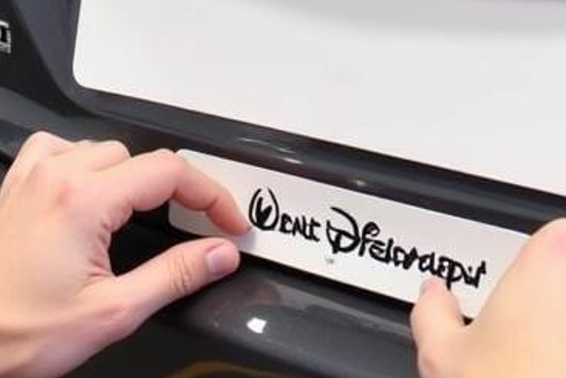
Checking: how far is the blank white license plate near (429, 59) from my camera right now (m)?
1.67

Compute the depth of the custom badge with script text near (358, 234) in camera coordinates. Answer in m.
1.69

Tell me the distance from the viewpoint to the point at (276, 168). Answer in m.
1.73

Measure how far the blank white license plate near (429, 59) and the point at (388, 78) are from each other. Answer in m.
0.04

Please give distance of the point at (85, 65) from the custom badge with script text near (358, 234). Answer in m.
0.30

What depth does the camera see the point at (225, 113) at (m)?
1.76

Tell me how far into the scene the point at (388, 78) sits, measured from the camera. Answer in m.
1.69

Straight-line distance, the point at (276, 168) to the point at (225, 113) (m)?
0.07

